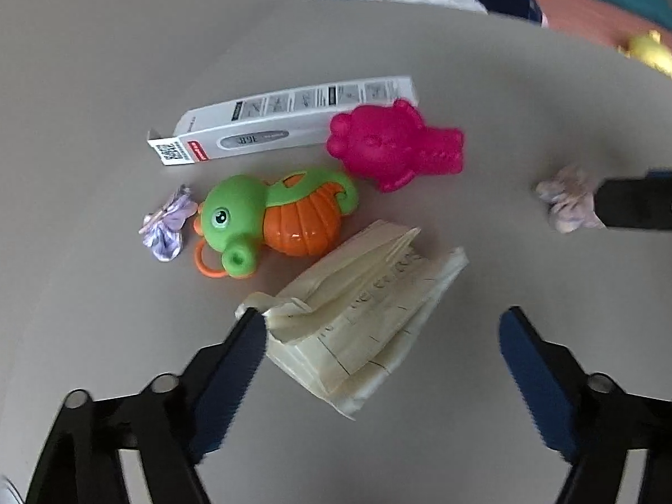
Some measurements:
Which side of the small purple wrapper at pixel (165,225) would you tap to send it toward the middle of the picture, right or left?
Left
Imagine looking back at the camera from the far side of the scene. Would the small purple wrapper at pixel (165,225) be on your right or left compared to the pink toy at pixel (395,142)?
Right
